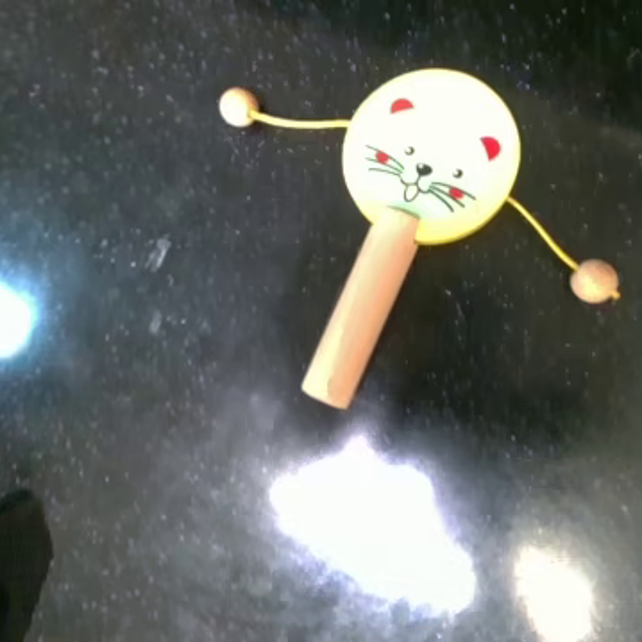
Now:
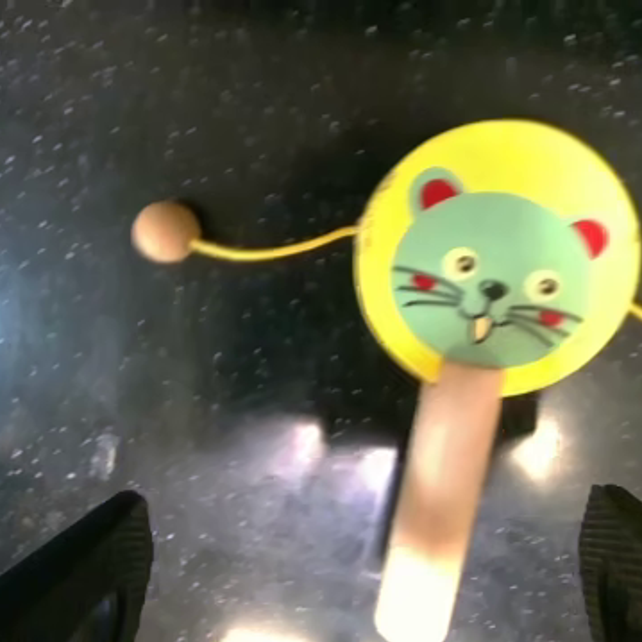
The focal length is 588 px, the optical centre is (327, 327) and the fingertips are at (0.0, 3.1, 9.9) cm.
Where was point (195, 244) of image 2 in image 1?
[253, 113]
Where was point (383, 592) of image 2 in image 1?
[312, 363]
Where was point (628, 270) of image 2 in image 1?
[510, 173]
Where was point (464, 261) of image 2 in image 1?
[408, 149]
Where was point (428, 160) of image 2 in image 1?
[400, 85]
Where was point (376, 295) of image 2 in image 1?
[351, 161]
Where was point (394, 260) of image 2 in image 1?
[366, 141]
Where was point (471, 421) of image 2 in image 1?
[393, 246]
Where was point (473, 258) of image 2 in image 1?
[413, 148]
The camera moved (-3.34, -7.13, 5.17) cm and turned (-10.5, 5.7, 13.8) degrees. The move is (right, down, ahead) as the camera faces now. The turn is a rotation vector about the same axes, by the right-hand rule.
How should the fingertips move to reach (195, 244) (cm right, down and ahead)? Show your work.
Same point in image 1: (253, 113)
Lens distortion: small
Without the rotation = (253, 113) rotated by (10.5, -5.7, -13.8) degrees = (115, 10)
Disparity in y = 10 - 244 = -234 px
Pixels from centre = 10 - 327 = -317 px
Depth = (focal length × move down - pixels from centre × move ahead) / disparity = (588 × (-7.13) - (-317) × 5.17) / (-234) = (-4192.44 - (-1638.89)) / (-234) = -2553.55 / (-234) = 10.9 cm
Right of the camera = (x - centre x) × depth / focal length = (195 - 327) × 10.9 / 588 = -2.4 cm
Down from the camera = (y - centre y) × depth / focal length = (244 - 327) × 10.9 / 588 = -1.5 cm
Offset = (right, down, depth) - fingertips = (-2.4, -1.5, 10.9) - (0.0, 3.1, 9.9) = (-2.4, -4.6, 1.0) cm
Between the fingers? no
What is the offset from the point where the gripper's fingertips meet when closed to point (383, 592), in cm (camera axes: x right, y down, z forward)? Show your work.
Same point in image 1: (312, 363)
Lens distortion: small
Without the rotation = (312, 363) rotated by (10.5, -5.7, -13.8) degrees = (249, 265)
Disparity in y = 265 - 592 = -327 px
Pixels from centre = 265 - 327 = -62 px
Depth = (focal length × move down - pixels from centre × move ahead) / disparity = (588 × (-7.13) - (-62) × 5.17) / (-327) = (-4192.44 - (-320.54)) / (-327) = -3871.9 / (-327) = 11.8 cm
Right of the camera = (x - centre x) × depth / focal length = (383 - 327) × 11.8 / 588 = 1.1 cm
Down from the camera = (y - centre y) × depth / focal length = (592 - 327) × 11.8 / 588 = 5.3 cm
Offset = (right, down, depth) - fingertips = (1.1, 5.3, 11.8) - (0.0, 3.1, 9.9) = (1.1, 2.2, 1.9) cm
Between the fingers? no
